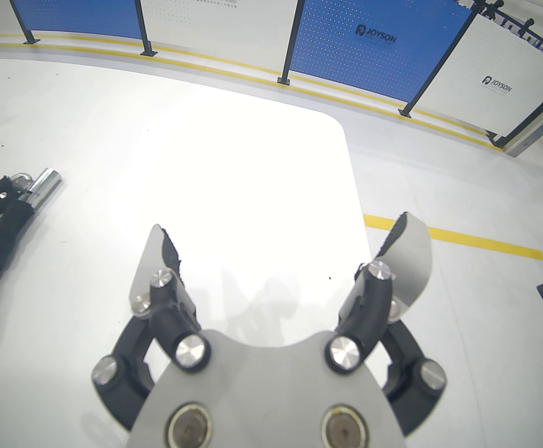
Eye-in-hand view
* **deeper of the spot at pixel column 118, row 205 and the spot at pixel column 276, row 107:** The spot at pixel column 276, row 107.
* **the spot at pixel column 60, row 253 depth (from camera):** 19 centimeters.
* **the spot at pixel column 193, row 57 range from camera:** 210 centimeters.
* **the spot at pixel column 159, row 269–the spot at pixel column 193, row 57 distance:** 276 centimeters.
